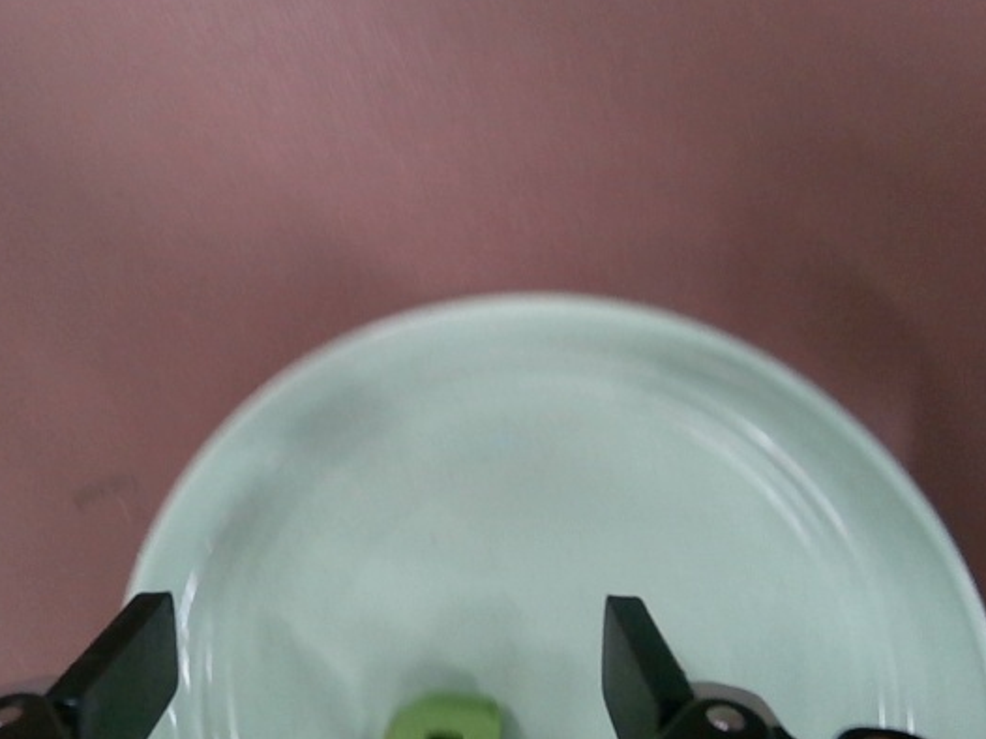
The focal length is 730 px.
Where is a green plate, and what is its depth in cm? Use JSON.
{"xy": [418, 514], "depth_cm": 18.6}
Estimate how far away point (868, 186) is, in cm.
17.8
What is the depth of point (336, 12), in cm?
19.3
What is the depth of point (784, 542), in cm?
17.4
